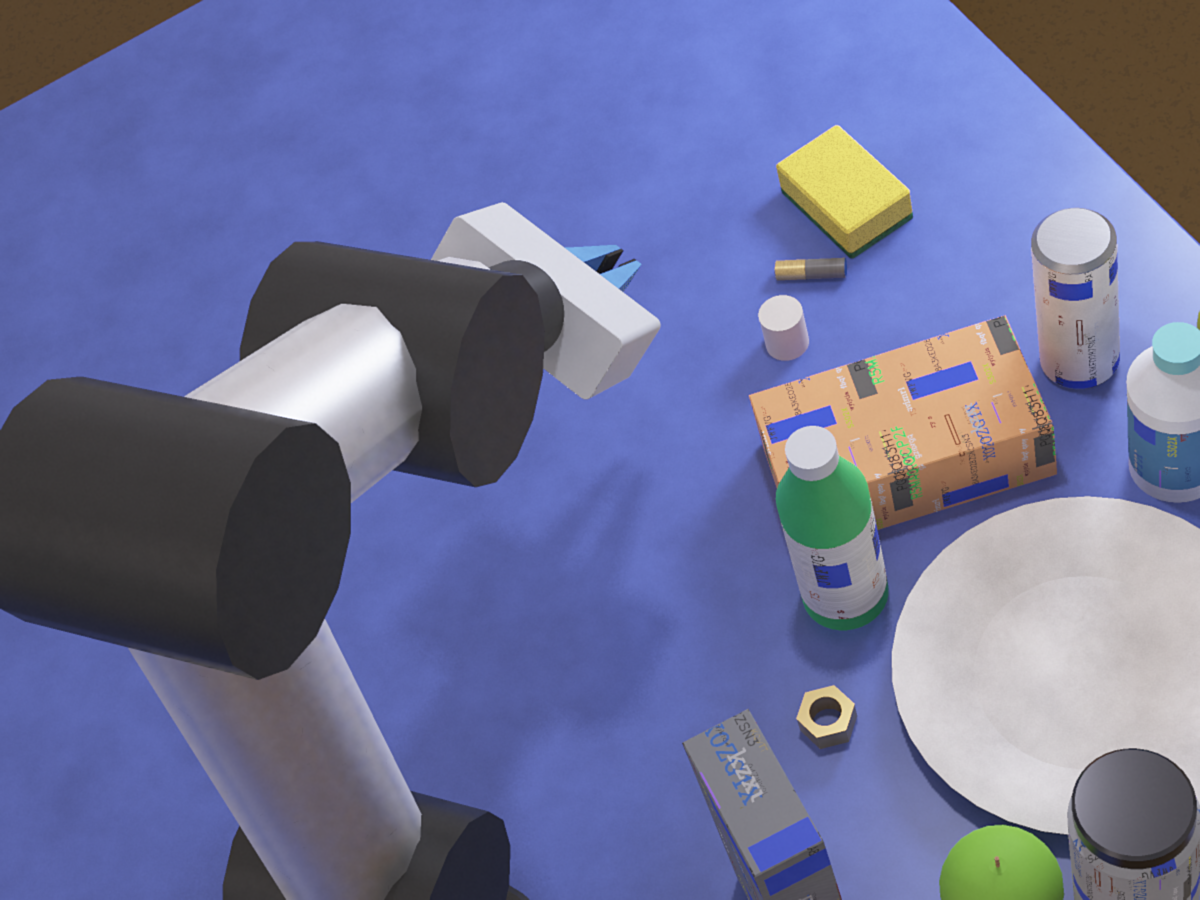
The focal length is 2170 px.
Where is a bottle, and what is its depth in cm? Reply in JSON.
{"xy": [1166, 415], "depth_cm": 131.9}
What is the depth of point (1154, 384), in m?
1.32
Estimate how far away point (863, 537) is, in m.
1.32
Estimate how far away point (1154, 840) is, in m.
1.11
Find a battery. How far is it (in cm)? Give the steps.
Position in the image: (810, 269)
Edges: (774, 270), (846, 267)
Size in the image = sqrt((846 - 774)^2 + (270 - 267)^2) = 72 px
Actual size: about 5.1 cm
Distance = focal length * actual size / size in the image = 2170 * 5.1 / 72 = 153.7 cm
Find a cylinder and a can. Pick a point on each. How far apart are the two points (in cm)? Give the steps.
Cylinder: pixel (783, 327), depth: about 149.3 cm
Can: pixel (1076, 297), depth: about 136.9 cm
Gap across the image: about 17.5 cm
Depth gap = 149.3 - 136.9 = 12.4 cm
Distance = sqrt(gap across the image^2 + depth gap^2) = sqrt(17.5^2 + 12.4^2) = 21.4 cm
